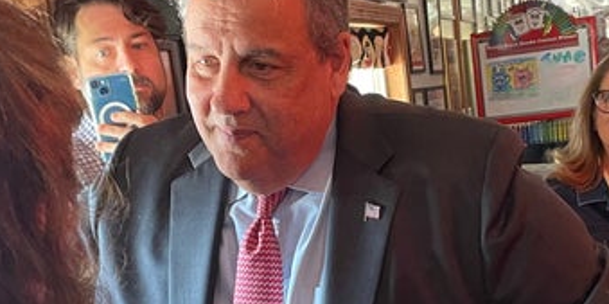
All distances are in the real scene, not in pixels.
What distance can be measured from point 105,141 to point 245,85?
0.58m

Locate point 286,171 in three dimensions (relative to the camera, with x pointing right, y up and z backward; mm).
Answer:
(-28, -31, -1224)

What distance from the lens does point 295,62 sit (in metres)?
1.17

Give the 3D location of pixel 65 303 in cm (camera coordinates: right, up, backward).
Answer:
(-20, -12, -64)

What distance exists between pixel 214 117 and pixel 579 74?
458cm

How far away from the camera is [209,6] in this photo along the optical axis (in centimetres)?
115

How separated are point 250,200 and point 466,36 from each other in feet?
19.1

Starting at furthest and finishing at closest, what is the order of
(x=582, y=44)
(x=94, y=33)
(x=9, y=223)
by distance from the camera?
(x=582, y=44)
(x=94, y=33)
(x=9, y=223)

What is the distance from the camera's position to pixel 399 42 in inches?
209

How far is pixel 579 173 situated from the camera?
2.34 meters

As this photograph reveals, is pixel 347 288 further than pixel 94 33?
No

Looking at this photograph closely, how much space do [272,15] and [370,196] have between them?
30 centimetres

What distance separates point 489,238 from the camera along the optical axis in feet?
3.67

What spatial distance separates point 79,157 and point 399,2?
190 inches

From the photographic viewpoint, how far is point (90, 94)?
1646mm

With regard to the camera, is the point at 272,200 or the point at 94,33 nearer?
the point at 272,200

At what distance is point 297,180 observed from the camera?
1253 mm

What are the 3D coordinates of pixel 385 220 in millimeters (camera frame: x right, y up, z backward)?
(116, -99, -1163)

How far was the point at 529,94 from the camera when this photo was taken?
5.51 m

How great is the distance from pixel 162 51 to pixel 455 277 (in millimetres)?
2060

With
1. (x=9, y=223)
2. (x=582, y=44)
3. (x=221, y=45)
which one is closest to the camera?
(x=9, y=223)

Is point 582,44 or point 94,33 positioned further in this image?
point 582,44

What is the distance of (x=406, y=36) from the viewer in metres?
5.36
